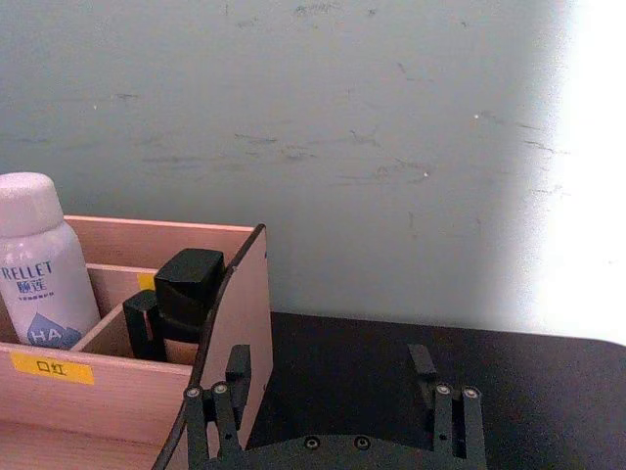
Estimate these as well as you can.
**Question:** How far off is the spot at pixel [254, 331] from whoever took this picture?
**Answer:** ~27.5 cm

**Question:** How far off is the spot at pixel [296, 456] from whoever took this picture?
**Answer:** ~10.0 cm

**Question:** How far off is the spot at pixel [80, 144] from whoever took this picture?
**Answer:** ~38.5 cm

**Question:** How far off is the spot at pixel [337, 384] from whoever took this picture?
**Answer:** ~32.5 cm

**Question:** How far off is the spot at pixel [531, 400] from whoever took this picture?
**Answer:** ~31.0 cm

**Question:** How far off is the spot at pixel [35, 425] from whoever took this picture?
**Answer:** ~23.4 cm

